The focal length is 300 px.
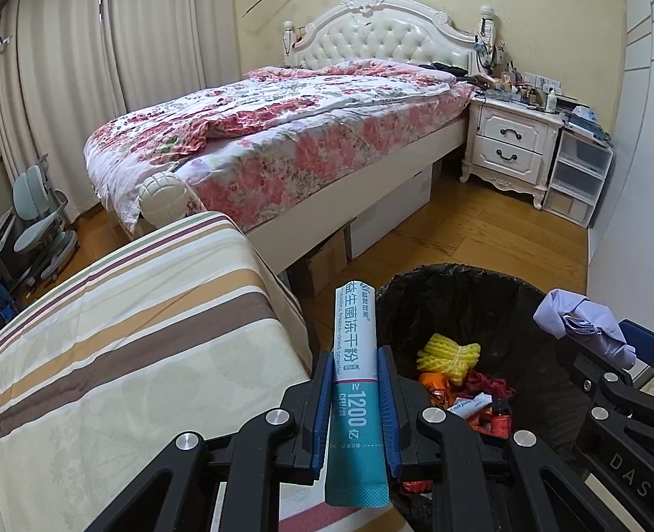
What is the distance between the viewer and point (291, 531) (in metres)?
0.10

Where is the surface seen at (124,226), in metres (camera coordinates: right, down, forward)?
(-0.436, -0.091, 0.531)

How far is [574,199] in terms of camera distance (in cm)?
122.3

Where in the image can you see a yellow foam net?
[450,355]

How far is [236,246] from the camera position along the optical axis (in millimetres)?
272

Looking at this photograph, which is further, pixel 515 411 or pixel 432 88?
pixel 432 88

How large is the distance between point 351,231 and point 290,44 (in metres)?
2.35

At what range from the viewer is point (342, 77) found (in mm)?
1476

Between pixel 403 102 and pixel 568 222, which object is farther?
pixel 568 222

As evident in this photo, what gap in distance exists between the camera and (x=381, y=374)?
100 mm

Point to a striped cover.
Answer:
(107,348)

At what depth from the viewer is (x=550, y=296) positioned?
13.1cm

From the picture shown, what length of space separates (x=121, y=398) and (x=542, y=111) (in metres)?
1.91

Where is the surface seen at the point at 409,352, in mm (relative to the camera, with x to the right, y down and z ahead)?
(97, 102, 332)

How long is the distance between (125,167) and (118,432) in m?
0.58

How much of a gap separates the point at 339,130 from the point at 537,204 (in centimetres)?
131.3

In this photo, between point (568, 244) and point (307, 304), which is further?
point (568, 244)

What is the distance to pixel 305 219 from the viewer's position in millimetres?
821

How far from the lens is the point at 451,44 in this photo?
4.763ft
